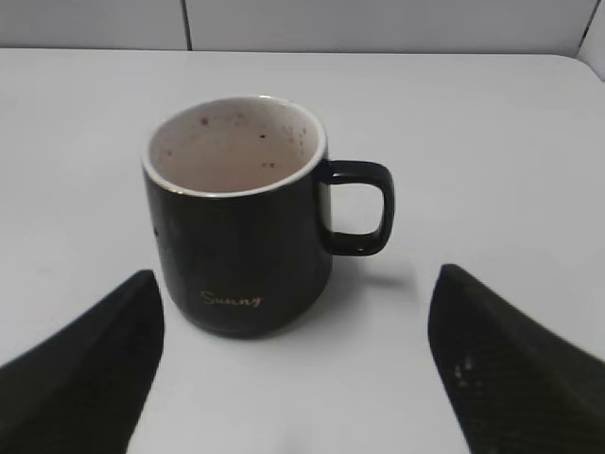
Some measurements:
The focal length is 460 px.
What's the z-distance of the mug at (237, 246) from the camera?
18.6 cm
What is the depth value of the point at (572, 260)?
26.4 cm
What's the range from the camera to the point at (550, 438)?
7.1 cm
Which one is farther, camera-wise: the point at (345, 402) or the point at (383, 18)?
The point at (383, 18)
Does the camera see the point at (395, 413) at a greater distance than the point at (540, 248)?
No
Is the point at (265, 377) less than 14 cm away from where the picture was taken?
No
